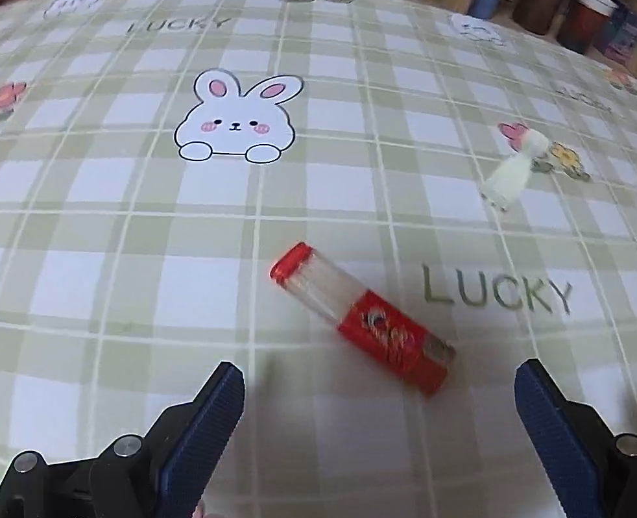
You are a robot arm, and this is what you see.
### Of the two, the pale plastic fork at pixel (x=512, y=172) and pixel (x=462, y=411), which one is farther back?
pale plastic fork at pixel (x=512, y=172)

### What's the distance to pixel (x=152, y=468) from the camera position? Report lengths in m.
0.068

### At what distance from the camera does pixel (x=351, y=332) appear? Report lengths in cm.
15.7

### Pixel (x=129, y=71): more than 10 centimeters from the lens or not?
yes

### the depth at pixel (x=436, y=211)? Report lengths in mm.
209

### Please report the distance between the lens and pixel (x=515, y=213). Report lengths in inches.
8.6

